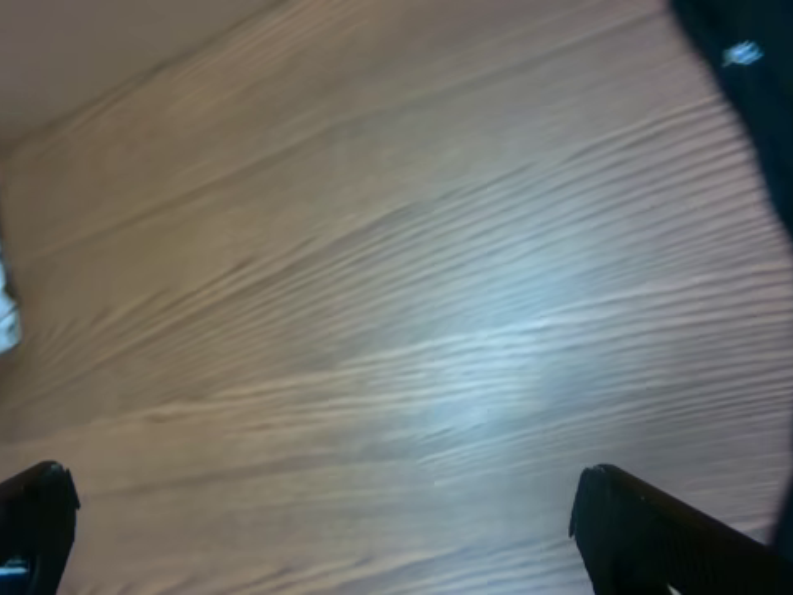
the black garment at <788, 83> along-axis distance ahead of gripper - 12.4 inches
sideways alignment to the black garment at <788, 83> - 12.2 inches to the right
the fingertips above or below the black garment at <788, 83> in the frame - below
